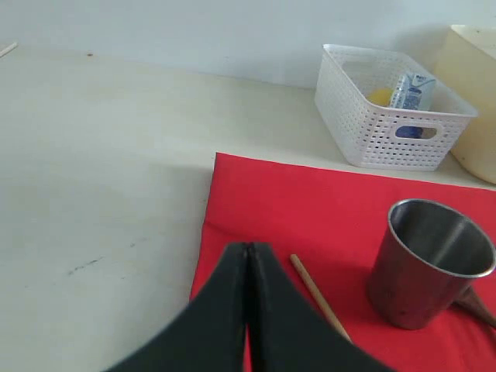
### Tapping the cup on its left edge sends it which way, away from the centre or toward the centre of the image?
away from the centre

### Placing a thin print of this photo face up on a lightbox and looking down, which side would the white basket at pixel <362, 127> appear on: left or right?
right

